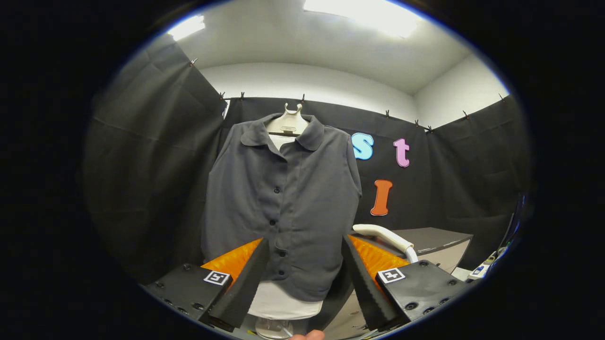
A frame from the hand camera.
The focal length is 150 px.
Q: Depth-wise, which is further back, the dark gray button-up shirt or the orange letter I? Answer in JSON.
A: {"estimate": "orange letter I"}
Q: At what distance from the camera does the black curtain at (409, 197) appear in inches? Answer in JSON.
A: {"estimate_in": 41.9}
